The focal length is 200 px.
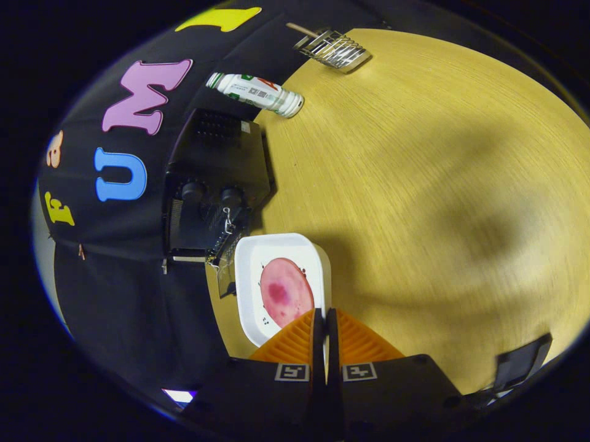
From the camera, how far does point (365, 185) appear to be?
207 millimetres

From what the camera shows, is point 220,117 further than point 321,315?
Yes

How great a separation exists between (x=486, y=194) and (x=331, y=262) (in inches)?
7.56

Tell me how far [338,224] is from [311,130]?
0.187 meters

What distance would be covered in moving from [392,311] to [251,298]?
6.84 inches

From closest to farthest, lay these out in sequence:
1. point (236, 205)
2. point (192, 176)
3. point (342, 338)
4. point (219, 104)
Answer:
point (342, 338), point (192, 176), point (236, 205), point (219, 104)

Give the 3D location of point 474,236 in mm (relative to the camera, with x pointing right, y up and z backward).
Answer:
(139, -13, -111)

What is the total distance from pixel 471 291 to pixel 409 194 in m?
0.116

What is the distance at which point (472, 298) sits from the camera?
0.103 m

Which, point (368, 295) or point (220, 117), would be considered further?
point (220, 117)

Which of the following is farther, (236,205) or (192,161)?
(236,205)

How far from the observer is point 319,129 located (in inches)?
11.05

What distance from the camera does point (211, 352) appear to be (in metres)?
0.756

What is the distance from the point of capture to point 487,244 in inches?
3.97

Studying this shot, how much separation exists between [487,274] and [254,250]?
9.87 inches

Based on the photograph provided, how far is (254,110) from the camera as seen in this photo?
62.8cm

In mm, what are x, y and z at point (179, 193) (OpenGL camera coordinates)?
(-186, 51, -281)

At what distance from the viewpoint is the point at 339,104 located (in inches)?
9.89

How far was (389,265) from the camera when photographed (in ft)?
0.577

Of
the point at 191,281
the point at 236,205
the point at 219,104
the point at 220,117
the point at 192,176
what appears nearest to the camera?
the point at 192,176

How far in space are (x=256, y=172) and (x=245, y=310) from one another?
249mm

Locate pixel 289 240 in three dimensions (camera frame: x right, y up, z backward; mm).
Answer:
(-5, -20, -186)

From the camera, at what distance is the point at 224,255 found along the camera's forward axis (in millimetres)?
482
